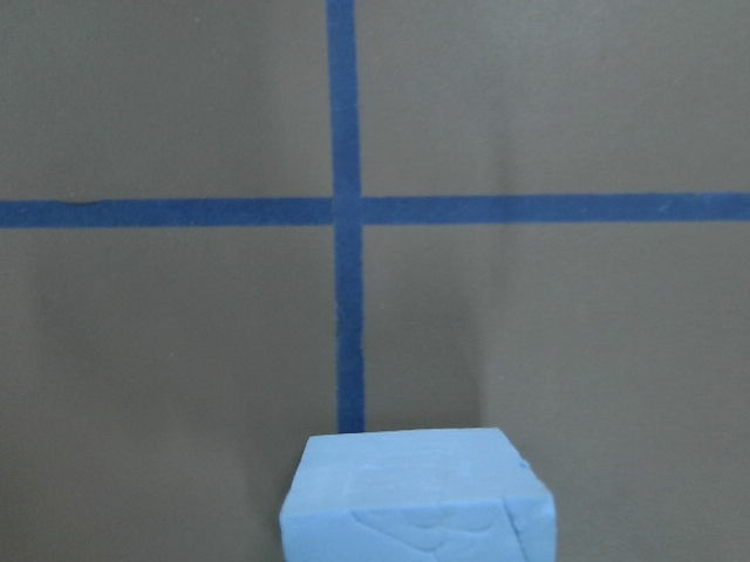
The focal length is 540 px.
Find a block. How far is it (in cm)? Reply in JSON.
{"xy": [420, 494], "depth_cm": 13.0}
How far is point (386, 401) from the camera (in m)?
0.186
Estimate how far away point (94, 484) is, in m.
0.189
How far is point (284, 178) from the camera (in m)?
0.185
